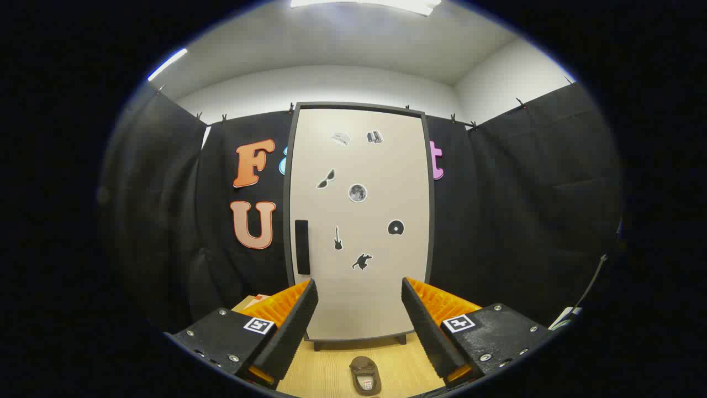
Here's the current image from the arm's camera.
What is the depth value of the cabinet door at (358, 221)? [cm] 41.6 centimetres.
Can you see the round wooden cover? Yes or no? No.
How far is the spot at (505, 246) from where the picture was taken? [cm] 85.8 centimetres.
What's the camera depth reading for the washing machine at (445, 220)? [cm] No washing machine visible.
